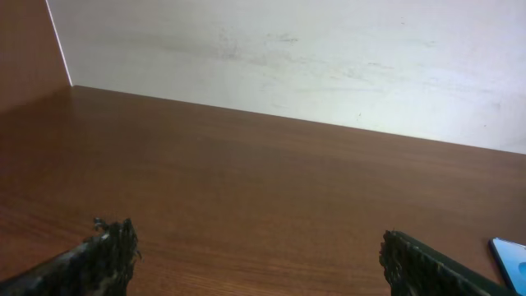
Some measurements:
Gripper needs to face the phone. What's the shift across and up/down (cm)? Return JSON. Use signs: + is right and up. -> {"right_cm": 30.3, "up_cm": -18.5}
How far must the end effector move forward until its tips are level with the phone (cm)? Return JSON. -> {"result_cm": 16.8}
